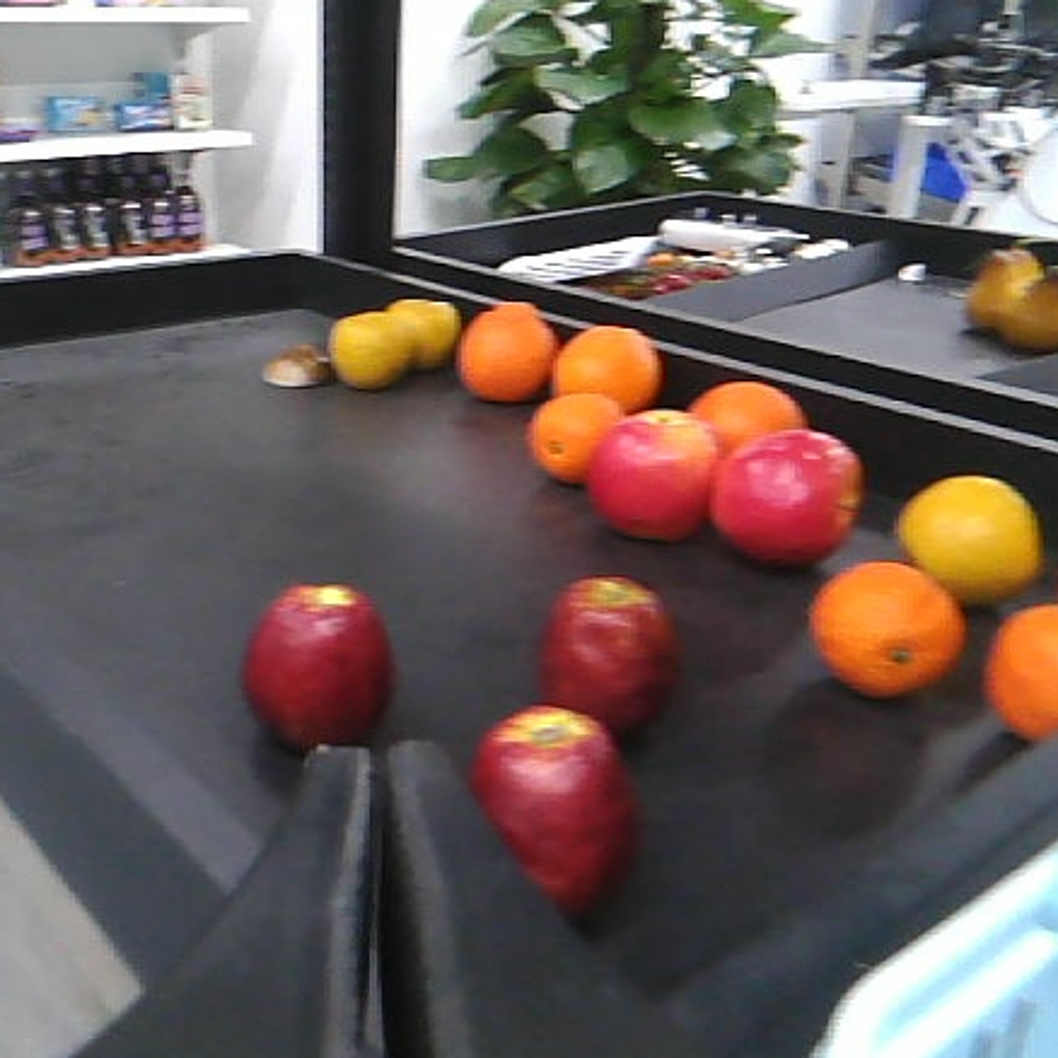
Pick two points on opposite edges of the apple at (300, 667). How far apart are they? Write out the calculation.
Physical size ≈ 7.5 cm
Endpoints: (242, 667), (392, 667)
Apparent size = 392 − 242 = 150 px
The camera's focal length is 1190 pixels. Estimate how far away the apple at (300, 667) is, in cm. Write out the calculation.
Distance from the camera = focal length × physical size / apparent size = 1190 × 7.5 / 150 = 59.5 cm
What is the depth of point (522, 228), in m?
1.76
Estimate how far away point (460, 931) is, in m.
0.08
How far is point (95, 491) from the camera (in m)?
0.94
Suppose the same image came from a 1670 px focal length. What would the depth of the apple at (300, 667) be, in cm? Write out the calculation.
Distance from the camera = focal length × physical size / apparent size = 1670 × 7.5 / 150 = 83.5 cm
